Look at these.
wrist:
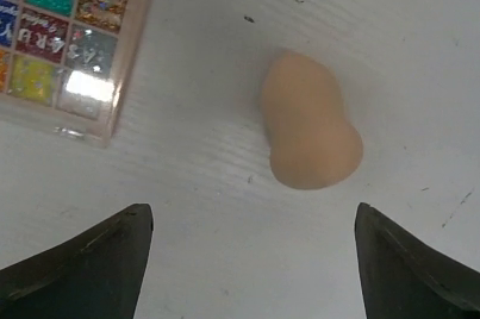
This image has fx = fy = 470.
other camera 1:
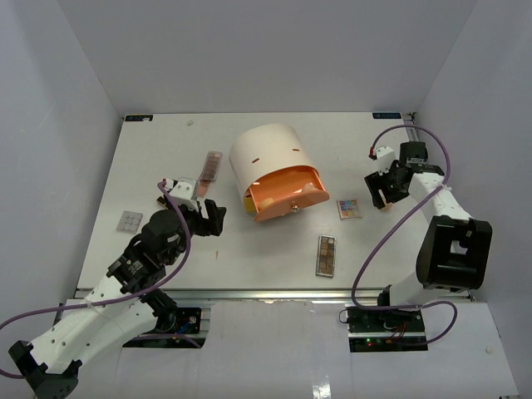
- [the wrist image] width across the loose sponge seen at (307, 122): 3.7 centimetres
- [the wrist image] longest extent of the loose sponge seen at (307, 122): 5.6 centimetres
